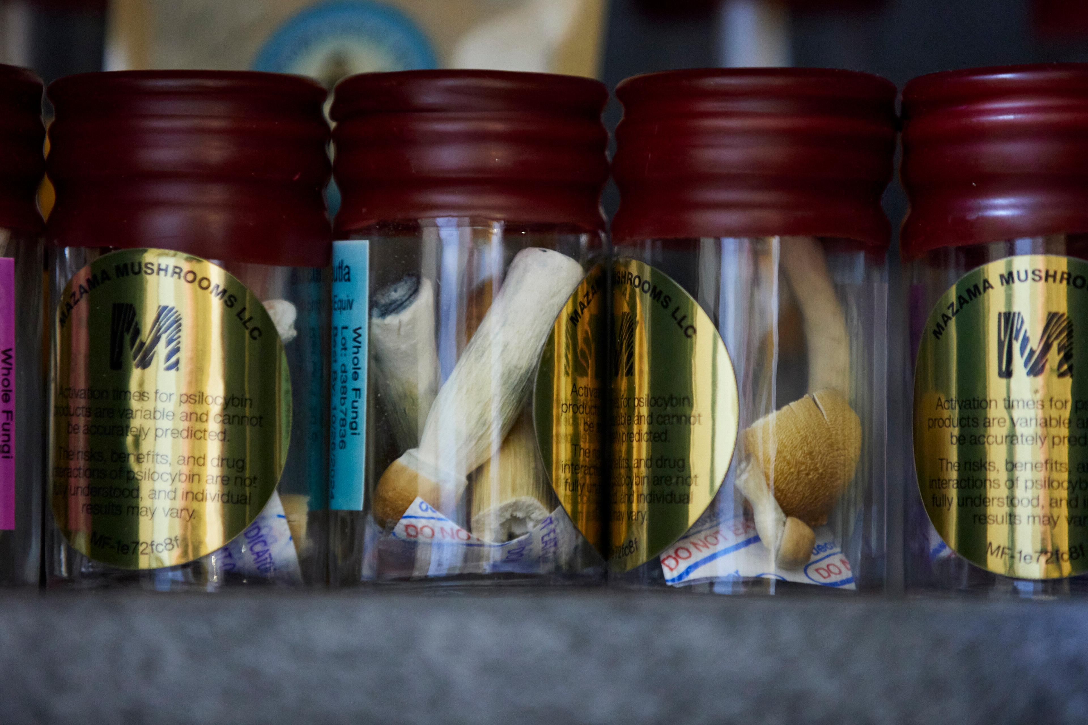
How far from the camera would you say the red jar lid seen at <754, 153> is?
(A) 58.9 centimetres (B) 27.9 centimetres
B
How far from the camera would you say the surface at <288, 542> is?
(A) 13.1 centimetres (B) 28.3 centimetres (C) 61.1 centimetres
B
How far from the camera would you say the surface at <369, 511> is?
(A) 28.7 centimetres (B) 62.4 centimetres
A
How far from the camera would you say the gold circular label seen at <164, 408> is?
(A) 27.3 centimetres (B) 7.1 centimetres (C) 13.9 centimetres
A
